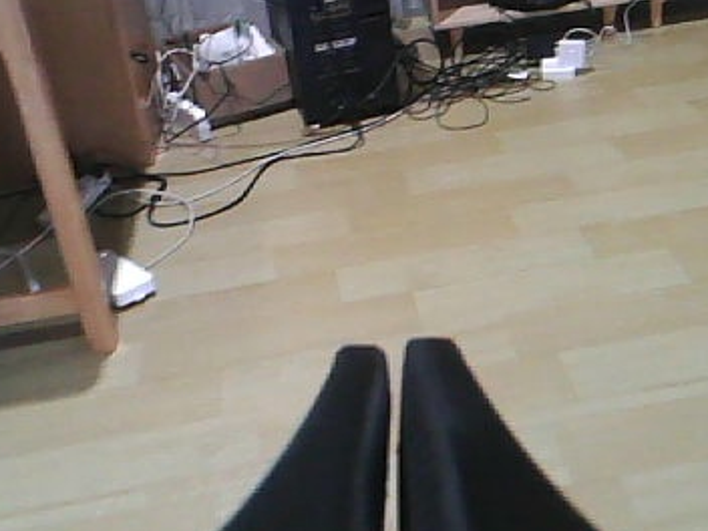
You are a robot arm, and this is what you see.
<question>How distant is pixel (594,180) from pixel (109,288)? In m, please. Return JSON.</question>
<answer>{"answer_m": 1.01}</answer>
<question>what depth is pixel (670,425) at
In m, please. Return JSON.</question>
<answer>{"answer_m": 1.44}</answer>
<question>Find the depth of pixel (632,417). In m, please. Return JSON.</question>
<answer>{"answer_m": 1.46}</answer>
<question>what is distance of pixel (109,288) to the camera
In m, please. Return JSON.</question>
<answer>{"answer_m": 1.91}</answer>
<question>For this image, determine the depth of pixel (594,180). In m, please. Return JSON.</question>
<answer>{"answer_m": 2.09}</answer>
